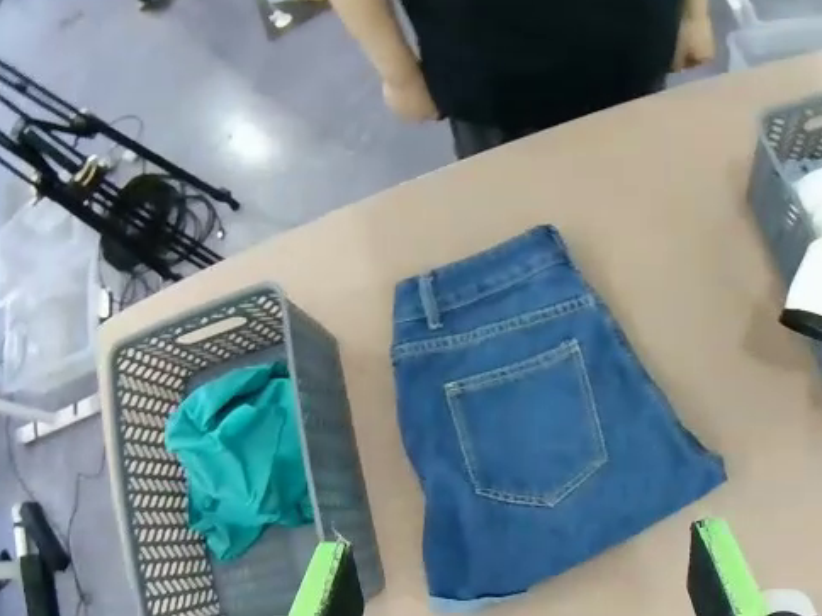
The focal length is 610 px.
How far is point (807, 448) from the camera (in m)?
0.516
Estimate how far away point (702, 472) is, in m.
0.499
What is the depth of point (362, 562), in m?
0.523
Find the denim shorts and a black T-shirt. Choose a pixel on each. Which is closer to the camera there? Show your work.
Denim shorts: pixel (547, 447), depth ≈ 53.9 cm
Black T-shirt: pixel (544, 31), depth ≈ 61.2 cm
Depths: 53.9 < 61.2
Closer to the camera: denim shorts
